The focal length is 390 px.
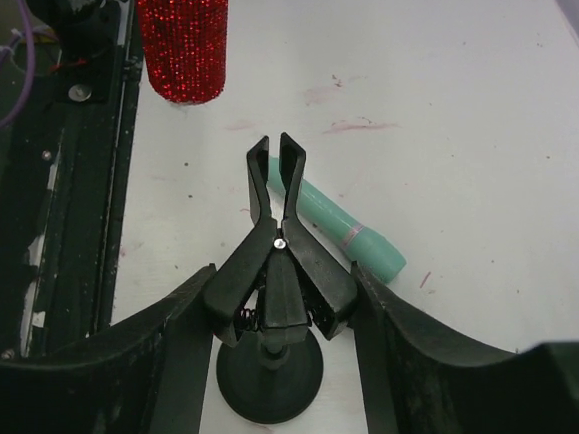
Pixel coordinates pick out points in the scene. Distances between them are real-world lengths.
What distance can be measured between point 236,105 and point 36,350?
14.84 inches

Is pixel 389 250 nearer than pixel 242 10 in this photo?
Yes

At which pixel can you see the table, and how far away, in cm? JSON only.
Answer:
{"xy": [458, 133], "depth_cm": 55.2}

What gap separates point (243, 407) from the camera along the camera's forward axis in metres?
0.379

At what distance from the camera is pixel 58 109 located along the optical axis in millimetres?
531

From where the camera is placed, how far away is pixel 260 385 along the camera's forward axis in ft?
1.268

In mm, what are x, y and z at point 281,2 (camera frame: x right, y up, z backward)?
(-13, 354, -651)

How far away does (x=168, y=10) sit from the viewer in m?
0.157

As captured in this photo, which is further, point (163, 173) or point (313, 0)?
point (313, 0)

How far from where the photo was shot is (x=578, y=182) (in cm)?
52.7

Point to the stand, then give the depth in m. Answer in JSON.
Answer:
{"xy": [269, 373], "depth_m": 0.391}

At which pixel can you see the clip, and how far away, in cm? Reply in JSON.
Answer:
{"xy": [275, 234], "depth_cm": 14.5}

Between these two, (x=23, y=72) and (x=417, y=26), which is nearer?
(x=23, y=72)

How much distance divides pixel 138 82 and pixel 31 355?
37.4cm

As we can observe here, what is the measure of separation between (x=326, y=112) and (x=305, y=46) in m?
0.131

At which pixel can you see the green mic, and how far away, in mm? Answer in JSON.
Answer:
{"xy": [343, 228], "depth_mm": 439}

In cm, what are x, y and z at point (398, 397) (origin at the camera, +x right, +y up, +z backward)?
(2.3, -3.7, -7.9)

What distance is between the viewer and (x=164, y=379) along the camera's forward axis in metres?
0.089

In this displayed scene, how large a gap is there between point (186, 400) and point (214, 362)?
31.9 cm

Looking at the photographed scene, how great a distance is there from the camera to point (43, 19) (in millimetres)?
488

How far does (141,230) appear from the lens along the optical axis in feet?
1.525
